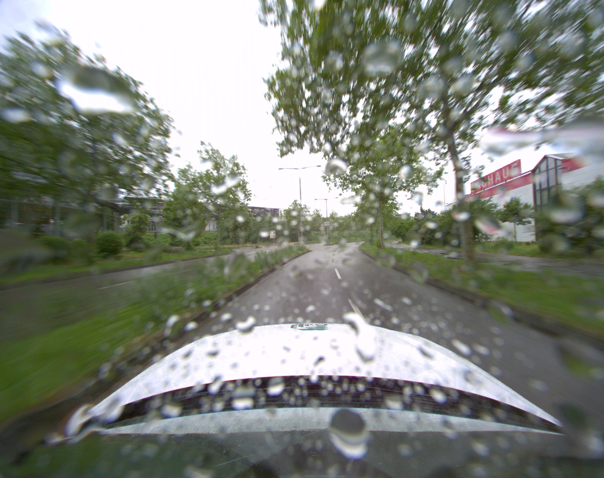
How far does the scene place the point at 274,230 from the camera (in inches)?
2595

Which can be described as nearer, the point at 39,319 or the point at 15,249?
the point at 39,319

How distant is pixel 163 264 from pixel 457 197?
1668cm

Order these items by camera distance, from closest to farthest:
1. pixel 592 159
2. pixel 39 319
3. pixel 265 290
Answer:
pixel 39 319 < pixel 265 290 < pixel 592 159

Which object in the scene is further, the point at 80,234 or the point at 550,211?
the point at 80,234

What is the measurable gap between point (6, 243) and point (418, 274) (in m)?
27.6

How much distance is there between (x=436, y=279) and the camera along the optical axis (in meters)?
7.57

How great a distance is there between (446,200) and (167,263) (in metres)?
64.2

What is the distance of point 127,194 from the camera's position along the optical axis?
49.4 ft

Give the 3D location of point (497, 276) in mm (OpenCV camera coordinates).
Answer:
(5356, 1080, 6328)

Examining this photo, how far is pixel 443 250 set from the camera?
2030 cm

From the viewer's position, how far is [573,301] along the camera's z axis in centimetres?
470

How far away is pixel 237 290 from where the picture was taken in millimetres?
6278

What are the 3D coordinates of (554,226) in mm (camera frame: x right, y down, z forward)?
(13804, -612, 12540)

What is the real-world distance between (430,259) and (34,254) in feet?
77.9

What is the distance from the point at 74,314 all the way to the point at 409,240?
48167 mm

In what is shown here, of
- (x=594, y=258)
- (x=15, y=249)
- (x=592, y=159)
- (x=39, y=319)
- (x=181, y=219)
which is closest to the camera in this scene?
(x=39, y=319)

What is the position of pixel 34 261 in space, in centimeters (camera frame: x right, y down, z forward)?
(-1668, 143, 1386)

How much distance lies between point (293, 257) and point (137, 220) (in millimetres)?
50356

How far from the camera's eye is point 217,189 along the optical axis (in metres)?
23.4

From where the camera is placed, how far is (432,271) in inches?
340

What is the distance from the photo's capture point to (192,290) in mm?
5356

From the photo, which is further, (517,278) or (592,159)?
(592,159)
